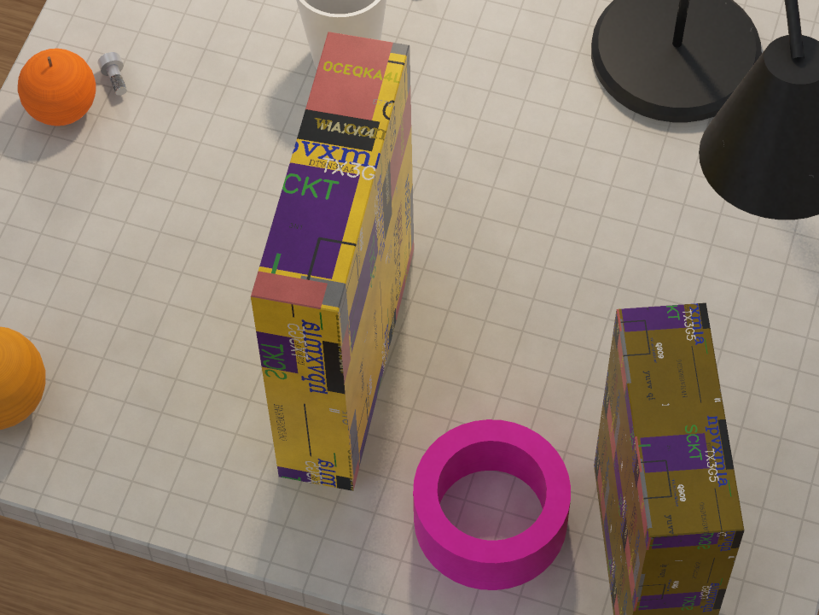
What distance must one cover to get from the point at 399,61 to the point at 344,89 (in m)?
0.043

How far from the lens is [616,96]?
1.659m

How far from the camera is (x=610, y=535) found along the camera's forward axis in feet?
4.699

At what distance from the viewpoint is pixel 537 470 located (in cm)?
146.2

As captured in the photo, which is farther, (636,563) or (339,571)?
(339,571)

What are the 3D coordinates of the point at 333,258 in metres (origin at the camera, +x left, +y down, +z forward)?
(0.047, -0.030, 1.295)

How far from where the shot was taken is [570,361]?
1550mm

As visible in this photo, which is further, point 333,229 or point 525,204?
point 525,204

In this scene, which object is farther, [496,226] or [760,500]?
[496,226]

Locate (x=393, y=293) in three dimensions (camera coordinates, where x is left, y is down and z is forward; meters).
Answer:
(0.012, -0.010, 1.525)

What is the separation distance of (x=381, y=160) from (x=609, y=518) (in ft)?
0.978

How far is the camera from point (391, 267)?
148.5 centimetres

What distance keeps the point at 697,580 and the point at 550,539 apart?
154 millimetres

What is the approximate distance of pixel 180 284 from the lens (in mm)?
1588

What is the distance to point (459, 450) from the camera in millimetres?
1461

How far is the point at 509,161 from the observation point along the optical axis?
5.382ft

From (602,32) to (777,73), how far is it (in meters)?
0.464
